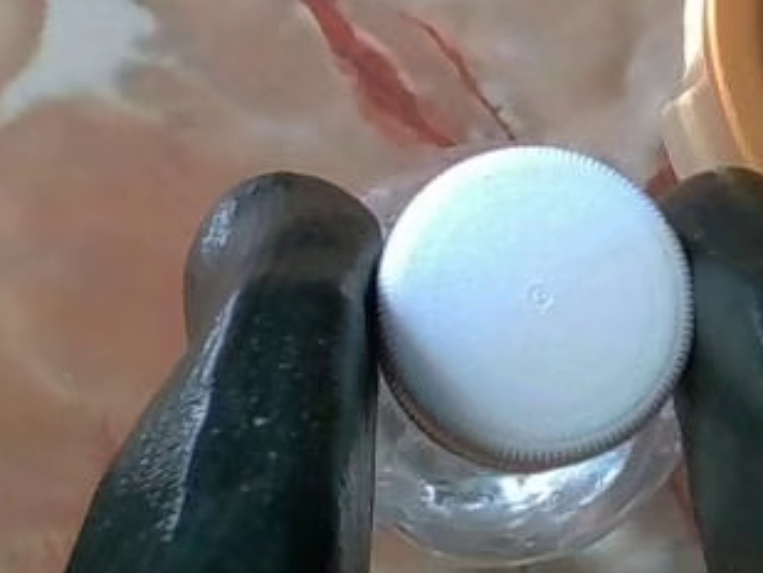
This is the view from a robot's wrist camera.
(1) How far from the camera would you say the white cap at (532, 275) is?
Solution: 8.6 centimeters
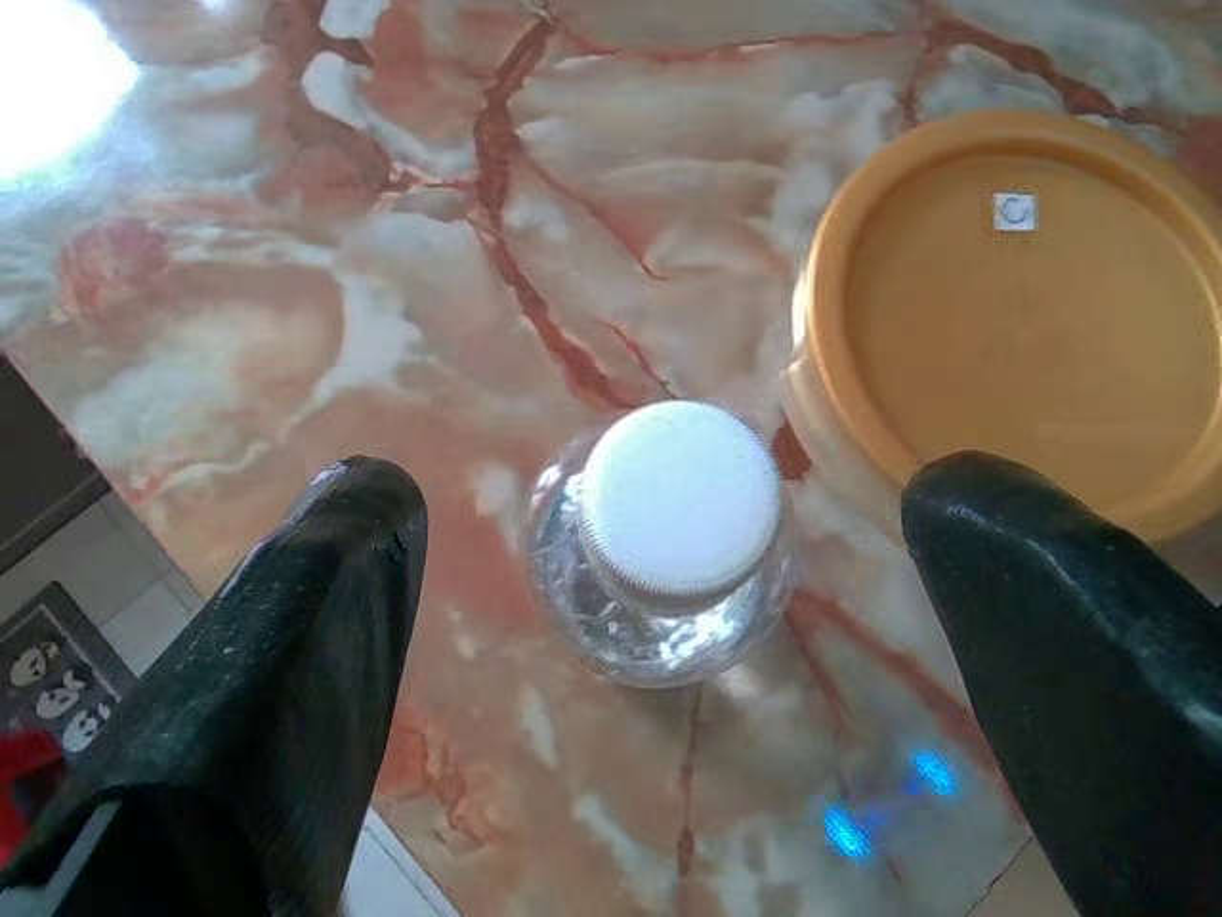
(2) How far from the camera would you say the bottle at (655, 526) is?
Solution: 10.4 centimeters
